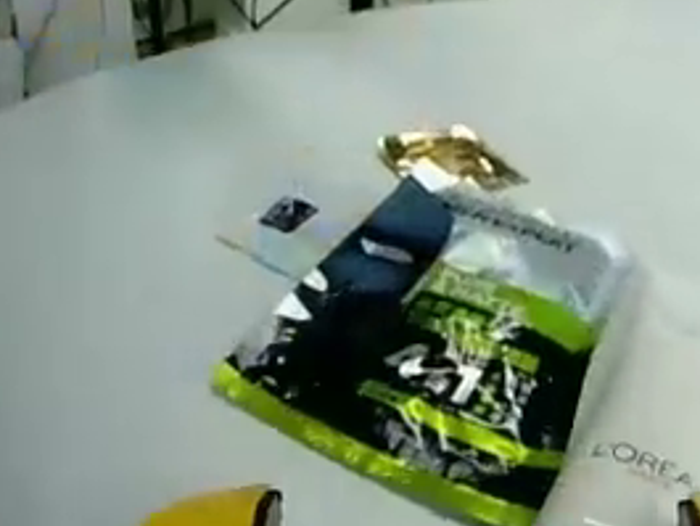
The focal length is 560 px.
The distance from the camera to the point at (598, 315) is 206mm.
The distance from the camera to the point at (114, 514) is 154mm.
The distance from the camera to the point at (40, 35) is 1441mm.
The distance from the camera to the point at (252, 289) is 232mm.
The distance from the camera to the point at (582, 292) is 217mm.
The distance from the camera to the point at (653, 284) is 217mm.
